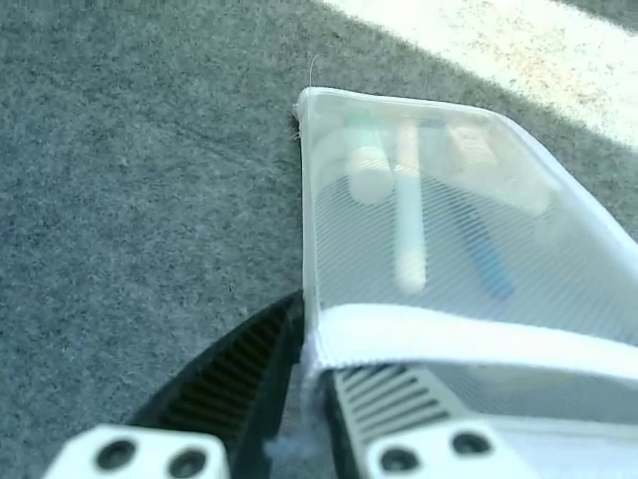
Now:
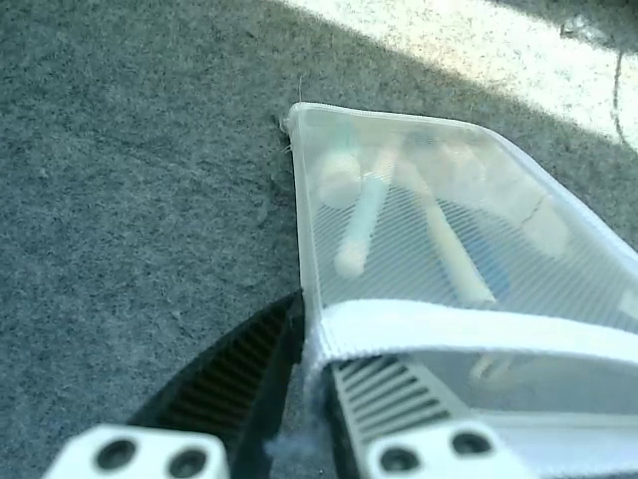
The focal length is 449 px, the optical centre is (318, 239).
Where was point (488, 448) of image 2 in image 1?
on the gripper
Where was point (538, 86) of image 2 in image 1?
[630, 104]
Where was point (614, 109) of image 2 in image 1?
out of view
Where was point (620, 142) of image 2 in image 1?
out of view
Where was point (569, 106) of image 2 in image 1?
out of view
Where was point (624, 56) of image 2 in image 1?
out of view
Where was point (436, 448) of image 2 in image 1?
on the gripper
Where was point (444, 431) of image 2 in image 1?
on the gripper
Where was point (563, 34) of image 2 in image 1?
out of view
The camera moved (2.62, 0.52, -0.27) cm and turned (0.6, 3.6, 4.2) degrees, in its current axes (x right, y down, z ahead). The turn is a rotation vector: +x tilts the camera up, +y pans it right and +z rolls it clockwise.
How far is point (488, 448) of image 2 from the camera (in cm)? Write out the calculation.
Same point in image 1: it moves with the camera, so can't triangulate
Depth ≈ 7.3 cm
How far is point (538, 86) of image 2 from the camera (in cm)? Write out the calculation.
Same point in image 1: (630, 104)
Lens distortion: small
Without the rotation = (630, 104) rotated by (-0.6, -3.6, -4.2) degrees = (579, 94)
Disparity in x = 579 − 538 = 41 px
Pixels from centre = 579 − 318 = 261 px
Depth = (focal length × move right − pixels from centre × move ahead) / disparity = (449 × 2.62 − 261 × (-0.27)) / 41 = (1176.38 − (-70.47)) / 41 = 1246.85 / 41 = 30.4 cm
